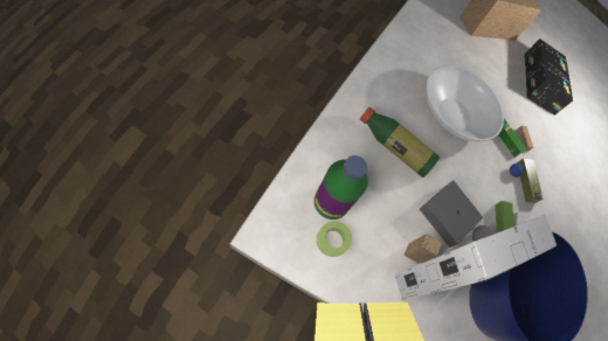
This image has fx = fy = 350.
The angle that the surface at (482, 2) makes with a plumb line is 0 deg.
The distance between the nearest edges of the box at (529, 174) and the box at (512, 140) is 1.2 centimetres.
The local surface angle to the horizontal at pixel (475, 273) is 90 deg.
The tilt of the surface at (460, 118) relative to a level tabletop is 0 deg.
